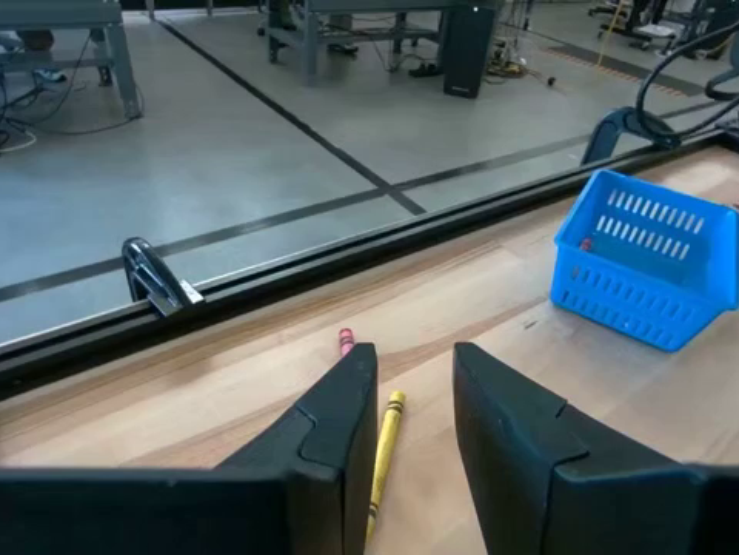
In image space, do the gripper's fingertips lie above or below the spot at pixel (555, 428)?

above

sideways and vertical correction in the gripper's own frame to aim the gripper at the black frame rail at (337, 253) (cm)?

3.7 to the left, then 5.2 down

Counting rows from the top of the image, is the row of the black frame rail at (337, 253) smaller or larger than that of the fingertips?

smaller

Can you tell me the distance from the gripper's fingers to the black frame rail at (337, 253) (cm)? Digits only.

26.9

